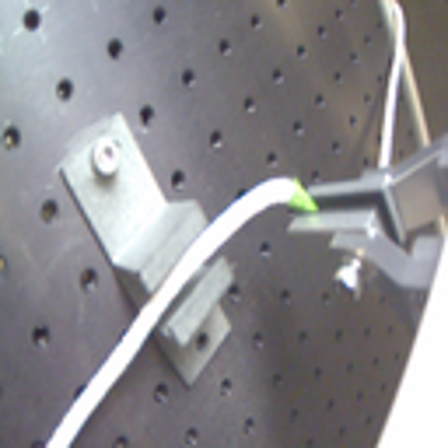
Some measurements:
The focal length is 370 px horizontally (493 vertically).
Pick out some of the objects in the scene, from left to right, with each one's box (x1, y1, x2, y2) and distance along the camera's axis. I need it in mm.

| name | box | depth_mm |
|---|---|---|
| silver metal bracket | [60, 116, 234, 385] | 137 |
| metal screw | [91, 136, 119, 178] | 131 |

